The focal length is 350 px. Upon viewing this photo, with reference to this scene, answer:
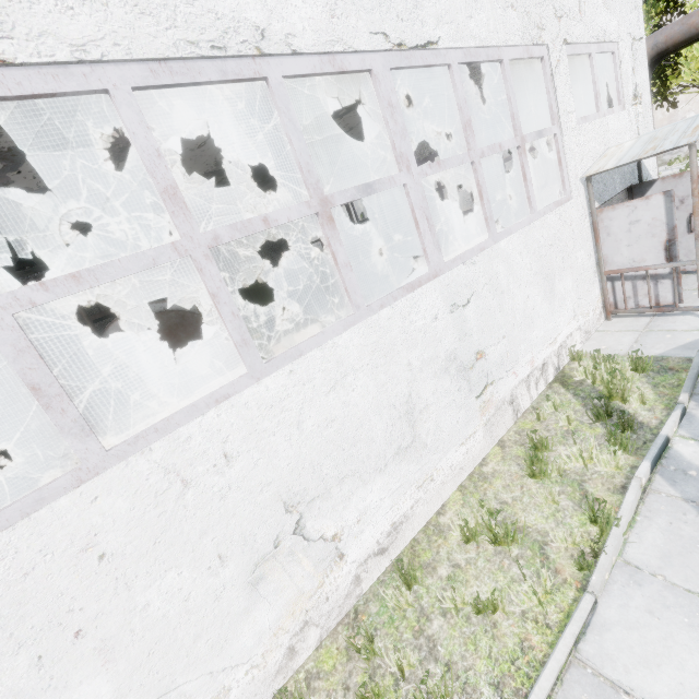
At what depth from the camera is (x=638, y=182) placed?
27.6 feet

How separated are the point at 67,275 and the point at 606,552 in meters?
4.93

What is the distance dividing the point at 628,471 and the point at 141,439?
5046mm

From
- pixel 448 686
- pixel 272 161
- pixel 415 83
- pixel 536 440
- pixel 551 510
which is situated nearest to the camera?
pixel 448 686

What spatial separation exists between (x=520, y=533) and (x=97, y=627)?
153 inches

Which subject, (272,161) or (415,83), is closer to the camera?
(415,83)

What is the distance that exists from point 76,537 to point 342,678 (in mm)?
2612

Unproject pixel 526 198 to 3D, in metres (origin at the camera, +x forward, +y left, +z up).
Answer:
(5.70, -2.89, 2.47)

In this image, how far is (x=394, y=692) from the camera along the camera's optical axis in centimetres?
295

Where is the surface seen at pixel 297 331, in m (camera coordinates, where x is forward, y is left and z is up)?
(13.45, 2.00, 0.69)

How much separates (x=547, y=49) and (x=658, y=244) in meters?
4.01

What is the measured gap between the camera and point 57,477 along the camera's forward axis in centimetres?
236

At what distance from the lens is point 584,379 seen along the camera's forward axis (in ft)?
19.4

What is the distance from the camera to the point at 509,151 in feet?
53.4

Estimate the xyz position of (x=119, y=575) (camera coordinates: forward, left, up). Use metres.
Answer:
(2.51, 1.65, -1.62)

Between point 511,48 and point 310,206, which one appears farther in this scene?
point 511,48

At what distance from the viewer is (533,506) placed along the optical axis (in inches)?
161

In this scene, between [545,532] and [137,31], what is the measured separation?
567 cm

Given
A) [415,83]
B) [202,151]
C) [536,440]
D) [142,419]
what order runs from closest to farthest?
1. [536,440]
2. [142,419]
3. [202,151]
4. [415,83]

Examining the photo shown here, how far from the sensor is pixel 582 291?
269 inches

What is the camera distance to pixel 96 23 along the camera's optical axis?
91.5 inches

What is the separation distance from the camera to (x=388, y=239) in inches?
572
